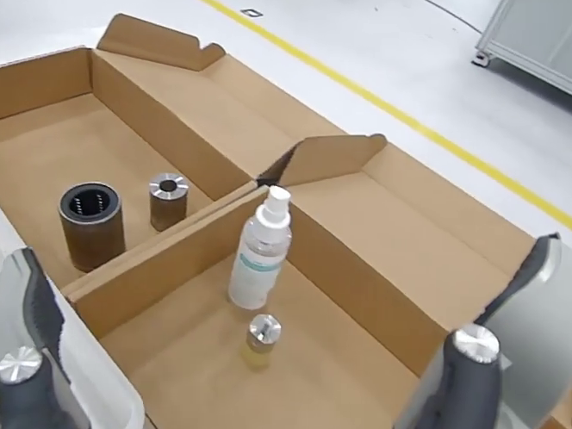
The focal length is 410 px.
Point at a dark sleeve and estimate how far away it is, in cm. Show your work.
Pixel: (90, 223)
Edges: (64, 233), (123, 219)
Apparent size = √((123 - 64)² + (233 - 219)²) = 61 px
Physical size ≈ 4.9 cm
Distance = focal length × physical size / apparent size = 410 × 4.9 / 61 = 32.9 cm
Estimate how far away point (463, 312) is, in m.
0.37
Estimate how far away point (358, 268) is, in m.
0.37
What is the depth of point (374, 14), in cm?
316.7
